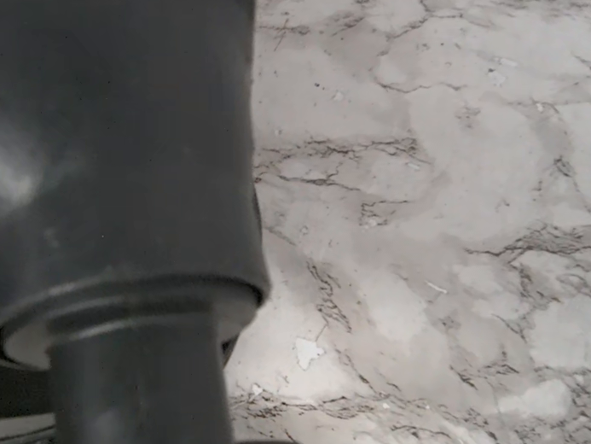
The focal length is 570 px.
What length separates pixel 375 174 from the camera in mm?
361

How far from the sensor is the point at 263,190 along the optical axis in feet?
1.122

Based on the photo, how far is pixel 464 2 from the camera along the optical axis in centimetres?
41.4

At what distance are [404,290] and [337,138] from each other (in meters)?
0.092

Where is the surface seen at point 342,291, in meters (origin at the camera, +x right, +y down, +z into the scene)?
(0.023, 0.037, 0.333)

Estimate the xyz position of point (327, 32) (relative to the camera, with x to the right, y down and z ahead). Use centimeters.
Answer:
(1.5, -11.0, 38.6)

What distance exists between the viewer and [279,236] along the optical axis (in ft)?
1.100

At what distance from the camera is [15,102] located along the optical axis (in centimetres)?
5.6

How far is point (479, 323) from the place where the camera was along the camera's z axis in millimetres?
345

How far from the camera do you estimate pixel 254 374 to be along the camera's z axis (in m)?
0.307

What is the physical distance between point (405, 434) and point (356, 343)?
49mm

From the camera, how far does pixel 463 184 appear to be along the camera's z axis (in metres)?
0.371

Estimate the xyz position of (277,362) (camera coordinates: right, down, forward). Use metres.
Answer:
(-0.012, 0.071, 0.312)

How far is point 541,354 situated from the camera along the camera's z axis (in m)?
0.347
